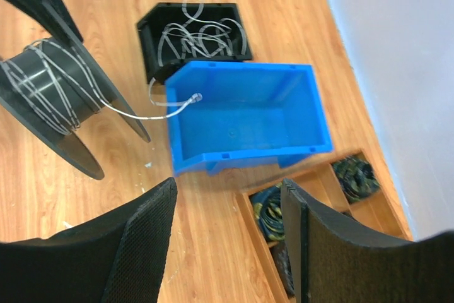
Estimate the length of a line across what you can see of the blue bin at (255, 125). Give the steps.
Real span ≈ 24.6 cm
Opposite edges: (167, 121), (321, 106)
Apparent span = √((321 - 167)² + (121 - 106)²) = 155 px
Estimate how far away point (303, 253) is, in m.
0.093
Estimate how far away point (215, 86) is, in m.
0.453
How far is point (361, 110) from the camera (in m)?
0.609
